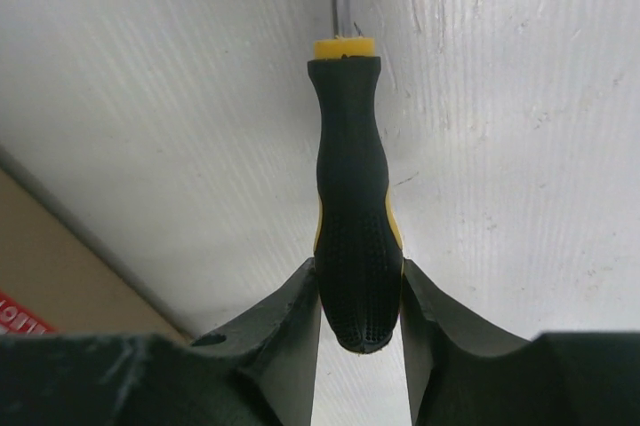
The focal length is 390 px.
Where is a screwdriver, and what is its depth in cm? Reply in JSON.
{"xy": [357, 239], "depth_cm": 11.6}
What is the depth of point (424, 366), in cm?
8.8
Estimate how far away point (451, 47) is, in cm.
14.5
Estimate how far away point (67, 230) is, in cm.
18.6
